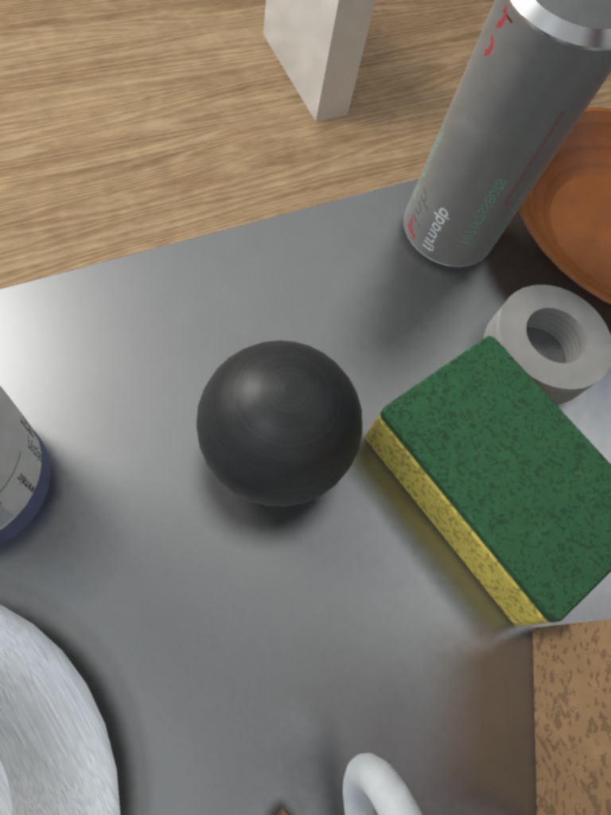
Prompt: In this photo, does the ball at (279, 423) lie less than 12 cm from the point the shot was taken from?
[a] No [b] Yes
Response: [a]

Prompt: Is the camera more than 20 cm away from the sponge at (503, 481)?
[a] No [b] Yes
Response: [b]

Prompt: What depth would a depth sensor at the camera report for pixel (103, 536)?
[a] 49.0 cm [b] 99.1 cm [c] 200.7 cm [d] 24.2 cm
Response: [d]

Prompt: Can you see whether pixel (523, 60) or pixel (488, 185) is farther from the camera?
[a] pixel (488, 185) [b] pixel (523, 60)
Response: [a]

